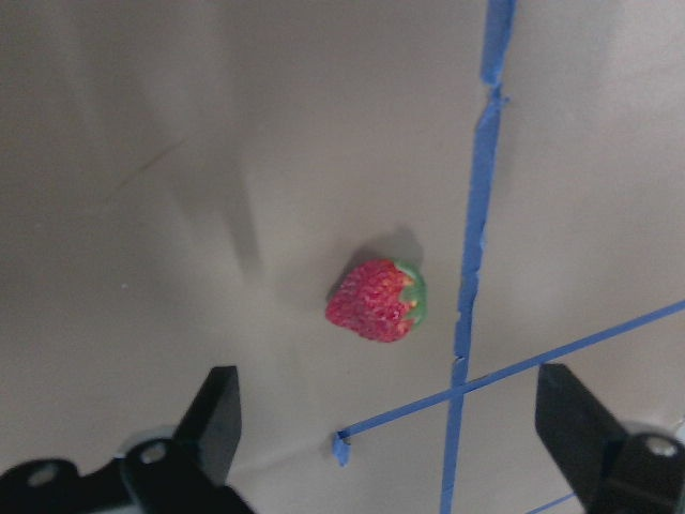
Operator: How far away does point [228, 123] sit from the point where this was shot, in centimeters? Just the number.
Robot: 14.3
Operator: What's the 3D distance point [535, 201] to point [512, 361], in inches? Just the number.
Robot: 4.3
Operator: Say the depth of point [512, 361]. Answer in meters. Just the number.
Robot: 0.277
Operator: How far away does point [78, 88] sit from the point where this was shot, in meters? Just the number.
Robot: 0.125
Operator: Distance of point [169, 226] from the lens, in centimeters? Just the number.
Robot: 15.6
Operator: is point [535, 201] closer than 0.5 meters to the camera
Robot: Yes.
